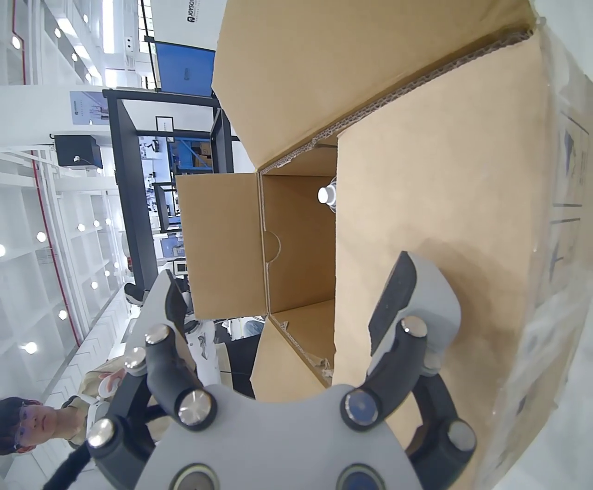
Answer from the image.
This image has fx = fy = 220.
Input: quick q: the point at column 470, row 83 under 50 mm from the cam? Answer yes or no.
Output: no
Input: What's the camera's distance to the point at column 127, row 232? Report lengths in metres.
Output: 0.684 m, roughly.
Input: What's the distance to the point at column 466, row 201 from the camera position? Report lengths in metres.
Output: Around 0.089 m.
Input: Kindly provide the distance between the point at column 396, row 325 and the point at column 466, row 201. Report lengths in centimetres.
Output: Around 5.9 cm, point to point.
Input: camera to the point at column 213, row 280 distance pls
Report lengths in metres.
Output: Estimated at 0.368 m.
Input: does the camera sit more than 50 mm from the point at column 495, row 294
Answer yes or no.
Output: yes
